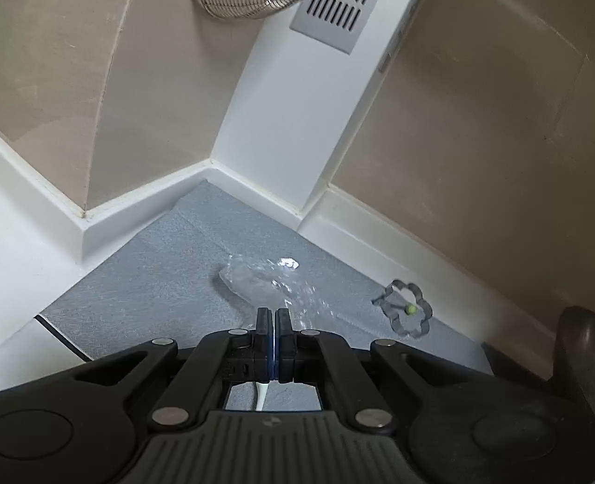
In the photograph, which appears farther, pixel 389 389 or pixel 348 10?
pixel 348 10

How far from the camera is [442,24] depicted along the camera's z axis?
41.6 centimetres

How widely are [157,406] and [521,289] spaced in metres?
0.66

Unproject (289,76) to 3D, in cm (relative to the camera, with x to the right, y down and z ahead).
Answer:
(-0.8, -19.3, 37.3)

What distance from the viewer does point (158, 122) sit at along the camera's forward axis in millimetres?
297

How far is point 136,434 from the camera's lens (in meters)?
0.05

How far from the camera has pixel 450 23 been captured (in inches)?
16.21

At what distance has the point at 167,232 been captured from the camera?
352mm

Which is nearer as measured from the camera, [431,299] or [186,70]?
[186,70]

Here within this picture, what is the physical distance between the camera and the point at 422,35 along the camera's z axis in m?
0.43

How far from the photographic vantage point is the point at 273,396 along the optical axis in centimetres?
26.7

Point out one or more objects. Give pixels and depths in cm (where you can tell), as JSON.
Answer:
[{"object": "flower-shaped metal ring", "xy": [406, 309]}, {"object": "crumpled clear plastic wrap", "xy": [264, 282]}, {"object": "grey mat", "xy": [143, 295], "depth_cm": 28.8}]

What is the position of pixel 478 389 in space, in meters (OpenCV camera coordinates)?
(0.042, 0.033, 0.066)

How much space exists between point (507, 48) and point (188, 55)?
470 millimetres

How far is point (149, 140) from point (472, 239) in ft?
1.71

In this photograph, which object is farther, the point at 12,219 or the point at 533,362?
the point at 533,362

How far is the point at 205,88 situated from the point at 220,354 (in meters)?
0.32

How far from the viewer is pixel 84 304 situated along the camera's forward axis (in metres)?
0.25
